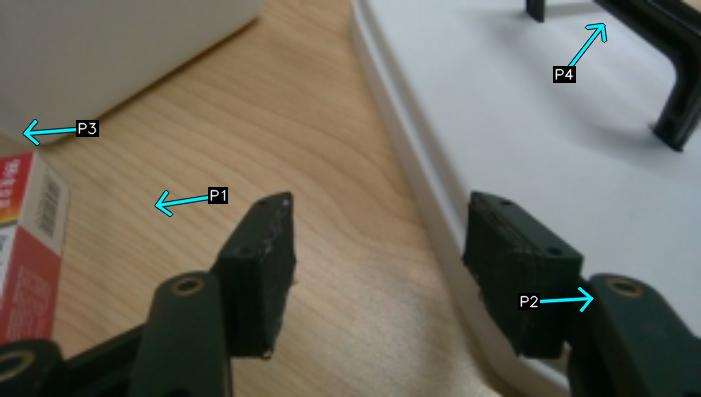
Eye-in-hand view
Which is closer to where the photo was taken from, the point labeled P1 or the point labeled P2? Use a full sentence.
Out of the point labeled P1 and the point labeled P2, closest to the camera is the point labeled P2.
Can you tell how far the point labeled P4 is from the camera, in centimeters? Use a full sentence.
From where the picture was taken, the point labeled P4 is about 18.3 centimetres away.
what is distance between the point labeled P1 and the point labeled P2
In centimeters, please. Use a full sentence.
Measured point to point, the point labeled P1 and the point labeled P2 are 14.9 centimetres apart.
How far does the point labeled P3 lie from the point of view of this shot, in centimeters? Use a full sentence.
Relative to the camera, the point labeled P3 sits at a depth of 15.4 centimetres.
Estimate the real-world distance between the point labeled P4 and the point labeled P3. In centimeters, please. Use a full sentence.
Measured point to point, the point labeled P4 and the point labeled P3 are 27.8 centimetres apart.
